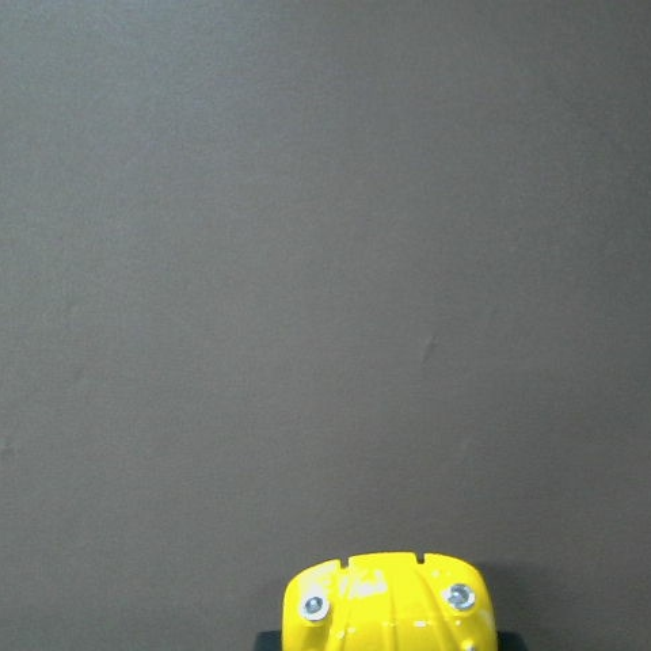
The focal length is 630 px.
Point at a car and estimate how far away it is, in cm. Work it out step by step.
Location: (385, 600)
Edge pixels: (284, 601), (490, 601)
Apparent size = 490 - 284 = 206 px
True size ≈ 4.5 cm
Depth = focal length × true size / apparent size = 630 × 4.5 / 206 = 13.8 cm
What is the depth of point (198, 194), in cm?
18.9
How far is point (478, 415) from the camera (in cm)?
18.2
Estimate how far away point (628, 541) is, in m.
0.179
